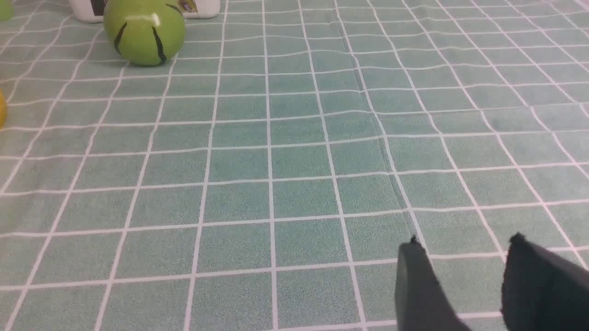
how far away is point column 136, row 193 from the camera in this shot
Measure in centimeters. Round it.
30 centimeters
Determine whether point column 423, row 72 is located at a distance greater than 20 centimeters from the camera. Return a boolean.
True
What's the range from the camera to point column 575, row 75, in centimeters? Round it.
43 centimeters
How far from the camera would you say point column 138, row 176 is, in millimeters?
318 millimeters
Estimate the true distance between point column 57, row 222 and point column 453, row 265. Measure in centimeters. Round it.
26 centimeters
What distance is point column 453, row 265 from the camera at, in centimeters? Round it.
26 centimeters
